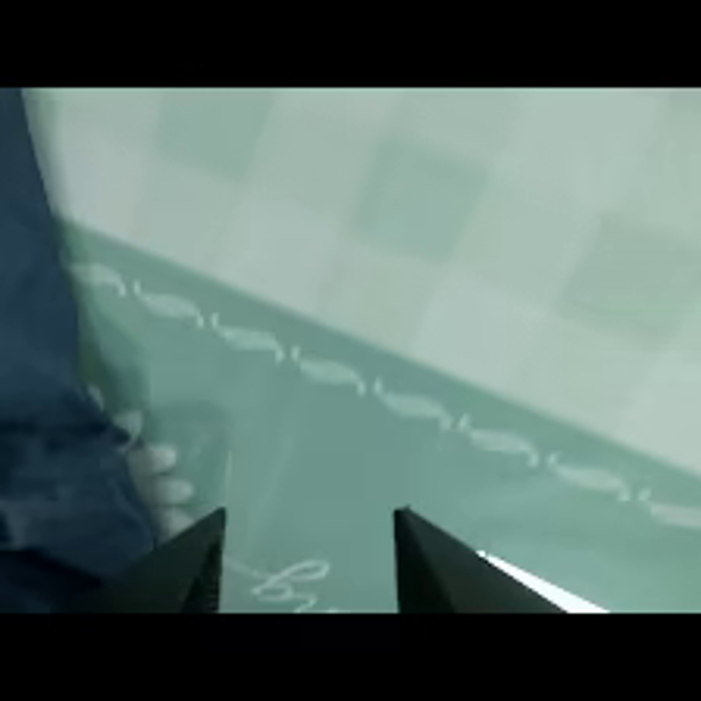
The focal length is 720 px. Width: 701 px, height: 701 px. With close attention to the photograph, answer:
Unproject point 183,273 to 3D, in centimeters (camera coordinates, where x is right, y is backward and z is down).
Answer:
(-4.9, -28.9, -4.7)

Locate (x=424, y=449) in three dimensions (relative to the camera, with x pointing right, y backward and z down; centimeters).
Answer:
(4.9, -29.3, 2.4)

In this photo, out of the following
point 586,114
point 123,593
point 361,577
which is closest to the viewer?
point 123,593

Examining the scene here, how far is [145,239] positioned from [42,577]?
173mm

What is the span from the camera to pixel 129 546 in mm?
339

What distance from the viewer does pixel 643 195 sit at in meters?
0.238

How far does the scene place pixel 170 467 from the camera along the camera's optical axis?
0.329 meters

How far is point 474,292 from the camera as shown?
0.264m

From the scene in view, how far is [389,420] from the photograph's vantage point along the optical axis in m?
0.292

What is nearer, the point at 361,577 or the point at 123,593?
the point at 123,593

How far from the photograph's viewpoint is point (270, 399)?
0.301 m

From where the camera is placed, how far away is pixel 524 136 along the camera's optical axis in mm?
241

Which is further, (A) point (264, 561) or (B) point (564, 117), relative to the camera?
(A) point (264, 561)

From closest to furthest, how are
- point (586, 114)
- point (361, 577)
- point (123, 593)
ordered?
point (123, 593)
point (586, 114)
point (361, 577)

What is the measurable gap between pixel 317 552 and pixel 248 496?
41mm

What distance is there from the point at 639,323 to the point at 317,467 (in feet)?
0.452

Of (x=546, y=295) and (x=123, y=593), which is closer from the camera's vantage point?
(x=123, y=593)

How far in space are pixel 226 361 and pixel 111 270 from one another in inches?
2.38

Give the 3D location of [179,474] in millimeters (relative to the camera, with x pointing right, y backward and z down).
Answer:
(-57, -329, 39)

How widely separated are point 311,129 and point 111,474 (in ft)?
0.577

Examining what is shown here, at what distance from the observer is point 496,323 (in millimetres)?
265

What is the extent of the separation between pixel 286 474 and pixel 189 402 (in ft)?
0.173

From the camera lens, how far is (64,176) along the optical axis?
0.937 ft
